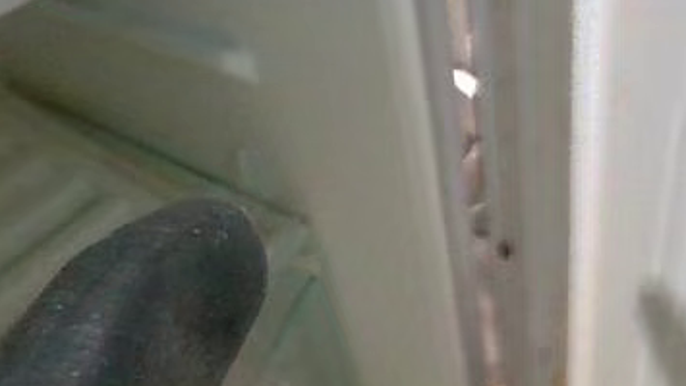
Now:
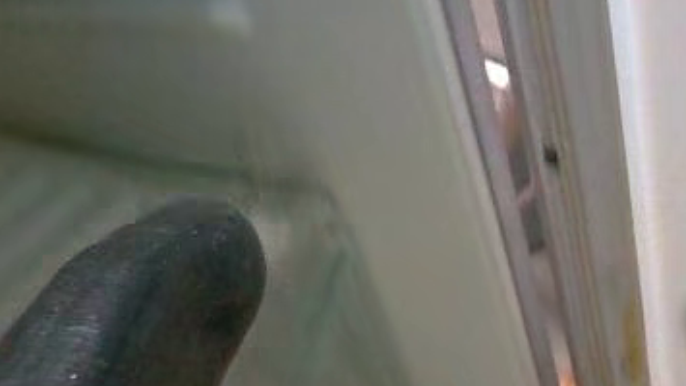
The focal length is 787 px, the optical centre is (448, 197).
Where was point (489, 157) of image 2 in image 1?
[453, 232]
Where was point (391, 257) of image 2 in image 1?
[355, 284]
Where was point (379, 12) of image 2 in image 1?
[374, 102]
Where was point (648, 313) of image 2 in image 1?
[571, 380]
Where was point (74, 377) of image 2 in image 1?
on the gripper
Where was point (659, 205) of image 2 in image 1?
[591, 309]
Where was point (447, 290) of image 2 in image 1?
[401, 321]
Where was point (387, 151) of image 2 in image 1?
[364, 205]
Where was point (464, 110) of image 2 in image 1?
[437, 192]
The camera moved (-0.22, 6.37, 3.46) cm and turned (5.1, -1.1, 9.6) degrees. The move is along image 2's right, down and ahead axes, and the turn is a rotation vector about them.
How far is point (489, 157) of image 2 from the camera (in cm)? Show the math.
Same point in image 1: (453, 232)
Lens distortion: small
Without the rotation = (453, 232) rotated by (-5.1, 1.1, -9.6) degrees = (480, 300)
Shift in y = 300 - 157 = 143 px
Pixels from centre = 300 - 197 = 103 px
Depth = (focal length * move down - pixels from centre * move ahead) / shift = (787 * 6.37 - 103 * 3.46) / 143 = (5013.19 - 356.38) / 143 = 4656.81 / 143 = 32.6 cm
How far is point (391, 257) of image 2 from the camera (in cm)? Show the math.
Same point in image 1: (355, 284)
Lens distortion: small
Without the rotation = (355, 284) rotated by (-5.1, 1.1, -9.6) degrees = (391, 369)
Shift in y = 369 - 257 = 112 px
Pixels from centre = 369 - 197 = 172 px
Depth = (focal length * move down - pixels from centre * move ahead) / shift = (787 * 6.37 - 172 * 3.46) / 112 = (5013.19 - 595.12) / 112 = 4418.07 / 112 = 39.4 cm
